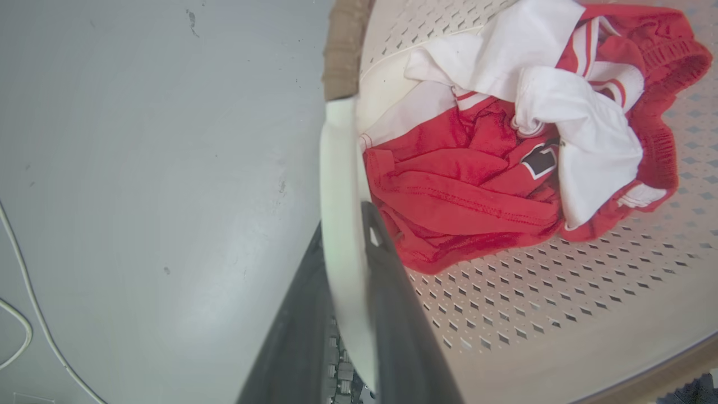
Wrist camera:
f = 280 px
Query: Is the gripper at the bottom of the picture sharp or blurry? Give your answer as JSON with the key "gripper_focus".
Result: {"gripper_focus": "blurry"}
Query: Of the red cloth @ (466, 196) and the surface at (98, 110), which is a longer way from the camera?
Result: The surface at (98, 110).
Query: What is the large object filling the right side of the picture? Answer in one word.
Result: Basket
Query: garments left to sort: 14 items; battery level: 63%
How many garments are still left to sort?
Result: There are 14 items left to sort.
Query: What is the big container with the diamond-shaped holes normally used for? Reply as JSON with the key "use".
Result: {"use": "holding or carrying laundry"}
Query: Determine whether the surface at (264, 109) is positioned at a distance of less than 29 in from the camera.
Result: Yep.
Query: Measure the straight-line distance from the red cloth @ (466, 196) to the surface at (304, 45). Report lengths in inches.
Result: 14.6 in.
